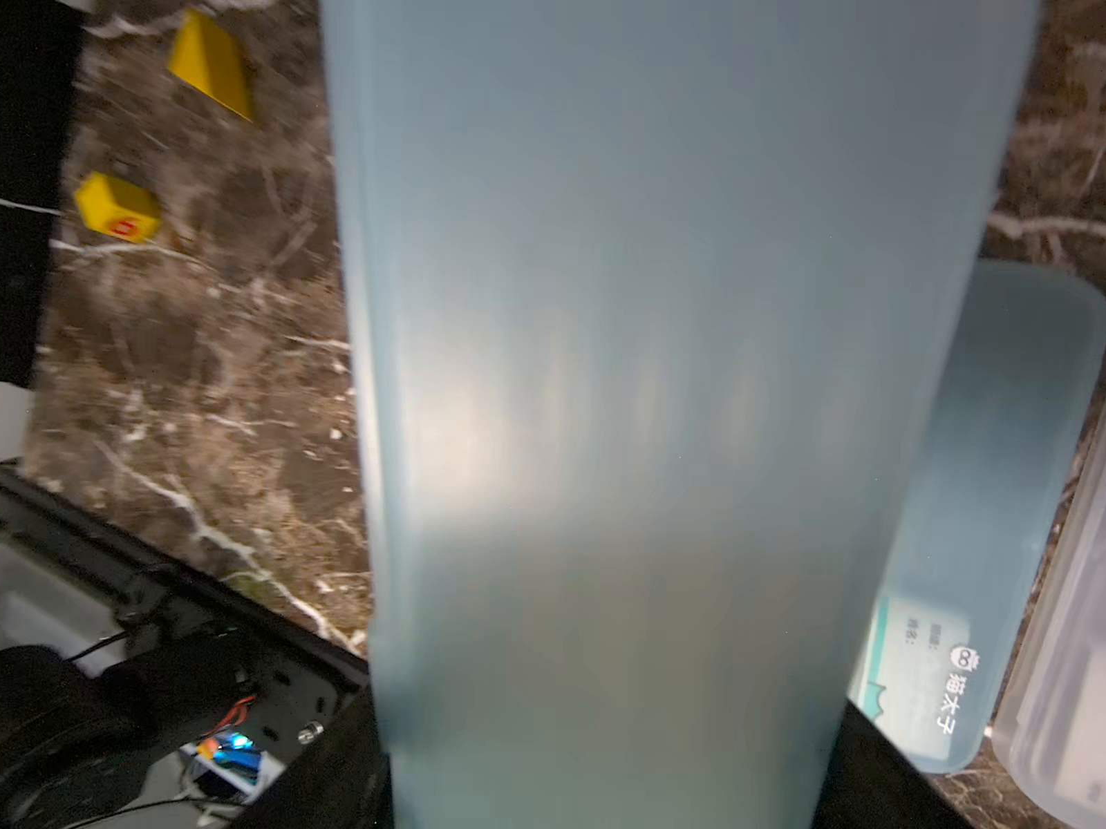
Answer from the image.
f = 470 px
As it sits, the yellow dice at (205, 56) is 3.1 centimetres tall.
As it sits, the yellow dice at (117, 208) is 3.0 centimetres tall.
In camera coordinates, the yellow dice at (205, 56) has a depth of 31.0 centimetres.
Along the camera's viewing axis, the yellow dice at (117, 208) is 33.7 centimetres out.
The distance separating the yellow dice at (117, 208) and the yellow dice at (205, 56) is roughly 12.2 centimetres.
